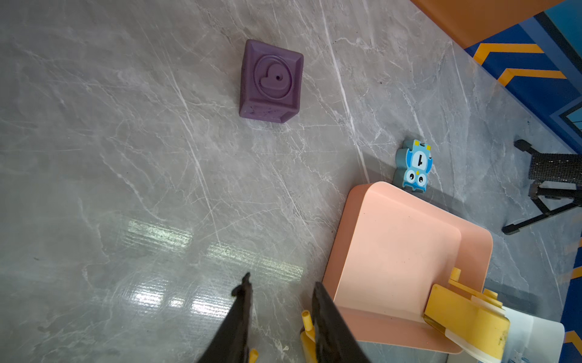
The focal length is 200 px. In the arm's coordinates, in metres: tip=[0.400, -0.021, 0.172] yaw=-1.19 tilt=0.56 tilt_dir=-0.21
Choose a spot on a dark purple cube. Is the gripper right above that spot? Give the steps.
Dark purple cube: pixel (271, 73)
Going straight down, the gripper lands at: (242, 222)
Gap right in the image ≈ 0.022 m
Gap up in the image ≈ 0.143 m
Image right, in the arm's axes = (cos(yaw), sin(yaw)) = (cos(-1.19), sin(-1.19)) = (0.372, -0.928)
Image up, in the arm's axes = (-sin(yaw), cos(yaw)) = (0.928, 0.372)
Move = gap right × image right + gap up × image up = 0.022 × (0.372, -0.928) + 0.143 × (0.928, 0.372) = (0.141, 0.033) m
Target = tip + move = (0.400, -0.021) + (0.141, 0.033) = (0.541, 0.012) m
Length of the move = √(0.141² + 0.033²) = 0.145 m
Lined up (within 0.02 m)? 0.145 ≥ 0.02, so no
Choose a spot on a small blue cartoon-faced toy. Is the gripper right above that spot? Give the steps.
Small blue cartoon-faced toy: pixel (413, 156)
Going straight down, the gripper lands at: (242, 222)
Gap right in the image ≈ 0.245 m
Gap up in the image ≈ 0.077 m
Image right, in the arm's axes = (cos(yaw), sin(yaw)) = (cos(-1.19), sin(-1.19)) = (0.372, -0.928)
Image up, in the arm's axes = (-sin(yaw), cos(yaw)) = (0.928, 0.372)
Move = gap right × image right + gap up × image up = 0.245 × (0.372, -0.928) + 0.077 × (0.928, 0.372) = (0.163, -0.199) m
Target = tip + move = (0.400, -0.021) + (0.163, -0.199) = (0.563, -0.220) m
Length of the move = √(0.163² + (-0.199)²) = 0.257 m
Lined up (within 0.02 m)? 0.257 ≥ 0.02, so no
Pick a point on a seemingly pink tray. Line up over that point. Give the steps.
Seemingly pink tray: pixel (401, 243)
Going straight down, the gripper lands at: (242, 222)
Gap right in the image ≈ 0.245 m
Gap up in the image ≈ -0.049 m
Image right, in the arm's axes = (cos(yaw), sin(yaw)) = (cos(-1.19), sin(-1.19)) = (0.372, -0.928)
Image up, in the arm's axes = (-sin(yaw), cos(yaw)) = (0.928, 0.372)
Move = gap right × image right + gap up × image up = 0.245 × (0.372, -0.928) + (-0.049) × (0.928, 0.372) = (0.046, -0.246) m
Target = tip + move = (0.400, -0.021) + (0.046, -0.246) = (0.446, -0.267) m
Length of the move = √(0.046² + (-0.246)²) = 0.250 m
Lined up before the move (within 0.02 m)? 0.250 ≥ 0.02, so no
